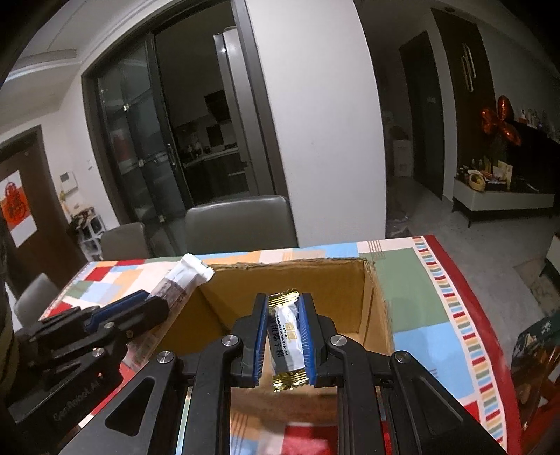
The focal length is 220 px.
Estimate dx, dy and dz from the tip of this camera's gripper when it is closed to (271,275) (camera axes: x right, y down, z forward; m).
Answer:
(-0.015, 0.004, 0.121)

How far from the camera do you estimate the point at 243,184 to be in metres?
3.267

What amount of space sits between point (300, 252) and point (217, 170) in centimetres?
311.9

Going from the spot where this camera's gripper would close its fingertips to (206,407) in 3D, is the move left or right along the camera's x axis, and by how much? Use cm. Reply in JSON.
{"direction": "left", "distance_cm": 2.3}

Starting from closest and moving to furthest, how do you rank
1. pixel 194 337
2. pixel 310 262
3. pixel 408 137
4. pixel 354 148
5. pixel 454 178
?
pixel 310 262 → pixel 194 337 → pixel 354 148 → pixel 454 178 → pixel 408 137

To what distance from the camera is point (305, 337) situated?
0.299 ft

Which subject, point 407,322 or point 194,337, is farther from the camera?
point 407,322

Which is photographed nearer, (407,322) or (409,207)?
(407,322)

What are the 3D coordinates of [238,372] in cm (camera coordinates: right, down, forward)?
(-1.6, 4.7, 6.7)

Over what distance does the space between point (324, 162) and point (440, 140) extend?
186.9 cm

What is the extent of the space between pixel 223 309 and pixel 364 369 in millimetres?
279

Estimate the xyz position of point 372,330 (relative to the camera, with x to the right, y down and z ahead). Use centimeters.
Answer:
(9.1, 9.0, 19.3)

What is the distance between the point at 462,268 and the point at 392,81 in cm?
276.8

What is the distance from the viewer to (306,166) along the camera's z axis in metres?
1.162

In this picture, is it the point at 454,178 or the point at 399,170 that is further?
the point at 399,170

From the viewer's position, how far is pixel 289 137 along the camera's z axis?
3.560 feet

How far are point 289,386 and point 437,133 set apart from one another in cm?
284.1

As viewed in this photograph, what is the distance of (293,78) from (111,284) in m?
1.237

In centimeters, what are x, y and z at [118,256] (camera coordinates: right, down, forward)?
(-70.2, 6.6, 72.5)

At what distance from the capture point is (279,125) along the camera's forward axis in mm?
1053

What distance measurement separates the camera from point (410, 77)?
6.199 feet

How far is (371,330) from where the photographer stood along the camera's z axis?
197 mm

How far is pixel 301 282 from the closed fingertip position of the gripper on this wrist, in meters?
0.122

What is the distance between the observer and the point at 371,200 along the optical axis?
3.975 feet

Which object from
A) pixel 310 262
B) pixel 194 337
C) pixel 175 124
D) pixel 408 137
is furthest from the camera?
pixel 175 124

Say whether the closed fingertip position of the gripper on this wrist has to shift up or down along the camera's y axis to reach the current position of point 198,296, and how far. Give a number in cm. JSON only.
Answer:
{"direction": "down", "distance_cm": 4.2}

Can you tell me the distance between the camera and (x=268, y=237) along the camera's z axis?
1.967ft
